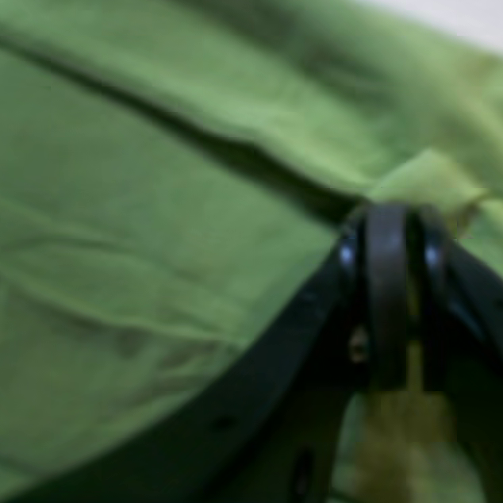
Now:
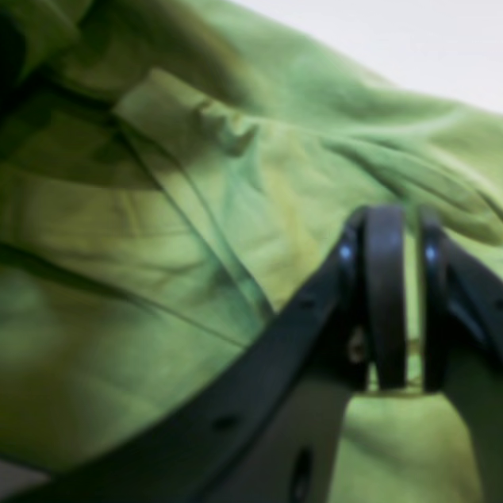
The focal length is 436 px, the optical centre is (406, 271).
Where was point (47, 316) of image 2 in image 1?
hidden
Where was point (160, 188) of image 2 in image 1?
hidden
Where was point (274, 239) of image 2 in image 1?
out of view
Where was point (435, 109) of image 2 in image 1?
out of view
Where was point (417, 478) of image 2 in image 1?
out of view
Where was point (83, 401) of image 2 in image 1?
out of view
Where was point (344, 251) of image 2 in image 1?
on the gripper
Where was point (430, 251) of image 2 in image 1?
on the gripper
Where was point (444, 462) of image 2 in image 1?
out of view
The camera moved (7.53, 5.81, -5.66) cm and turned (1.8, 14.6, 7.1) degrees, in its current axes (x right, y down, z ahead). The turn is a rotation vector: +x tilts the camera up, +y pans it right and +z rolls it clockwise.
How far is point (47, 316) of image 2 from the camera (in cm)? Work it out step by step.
Same point in image 1: hidden, so can't triangulate
Estimated depth ≈ 16.4 cm
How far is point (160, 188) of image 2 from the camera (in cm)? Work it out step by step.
Same point in image 1: hidden, so can't triangulate
Estimated depth ≈ 18.2 cm
